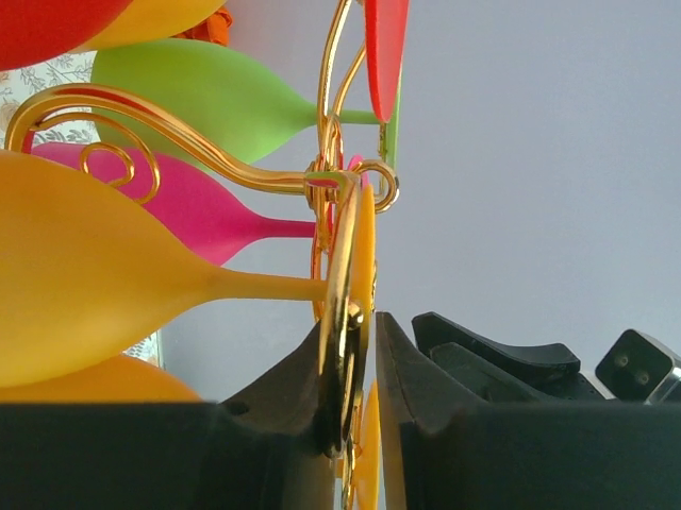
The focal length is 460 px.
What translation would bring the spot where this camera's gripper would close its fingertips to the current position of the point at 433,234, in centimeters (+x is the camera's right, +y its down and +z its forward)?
(13.3, -5.1, 52.7)

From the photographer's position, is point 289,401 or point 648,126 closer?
point 289,401

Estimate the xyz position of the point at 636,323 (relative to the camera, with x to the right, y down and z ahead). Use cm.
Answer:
(44.3, 10.2, 65.0)

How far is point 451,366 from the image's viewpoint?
8.55 inches

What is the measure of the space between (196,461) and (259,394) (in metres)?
0.051

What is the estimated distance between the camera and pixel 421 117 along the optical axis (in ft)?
2.082

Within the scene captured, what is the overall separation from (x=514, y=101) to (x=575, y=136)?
0.318ft

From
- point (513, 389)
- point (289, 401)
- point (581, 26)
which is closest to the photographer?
point (289, 401)

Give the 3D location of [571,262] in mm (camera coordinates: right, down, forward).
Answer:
(339, 12, 648)

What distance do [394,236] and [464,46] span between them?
279mm

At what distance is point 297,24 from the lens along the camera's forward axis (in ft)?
2.067

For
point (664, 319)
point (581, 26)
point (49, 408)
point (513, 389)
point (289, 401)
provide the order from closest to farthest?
point (49, 408)
point (289, 401)
point (513, 389)
point (581, 26)
point (664, 319)

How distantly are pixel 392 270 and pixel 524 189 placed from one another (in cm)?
22.6

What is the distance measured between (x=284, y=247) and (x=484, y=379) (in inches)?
20.78

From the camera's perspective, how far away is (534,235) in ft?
2.129

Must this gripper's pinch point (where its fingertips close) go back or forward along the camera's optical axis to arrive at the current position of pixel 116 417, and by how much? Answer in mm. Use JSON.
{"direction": "back", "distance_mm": 115}

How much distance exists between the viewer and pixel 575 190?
624mm

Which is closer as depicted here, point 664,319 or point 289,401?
point 289,401

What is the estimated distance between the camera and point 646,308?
643 mm

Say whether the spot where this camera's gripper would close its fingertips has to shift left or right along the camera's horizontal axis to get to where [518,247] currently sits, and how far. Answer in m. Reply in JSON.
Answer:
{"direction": "right", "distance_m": 0.256}

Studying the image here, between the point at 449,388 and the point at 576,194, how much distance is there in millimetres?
635

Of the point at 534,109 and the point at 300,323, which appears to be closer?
the point at 534,109

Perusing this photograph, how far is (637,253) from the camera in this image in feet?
2.057

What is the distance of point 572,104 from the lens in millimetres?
599

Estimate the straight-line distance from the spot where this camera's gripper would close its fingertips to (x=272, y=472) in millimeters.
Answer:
99

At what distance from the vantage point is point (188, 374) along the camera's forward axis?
32.28 inches

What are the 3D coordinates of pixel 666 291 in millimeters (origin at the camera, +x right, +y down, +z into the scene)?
(475, 53, 632)
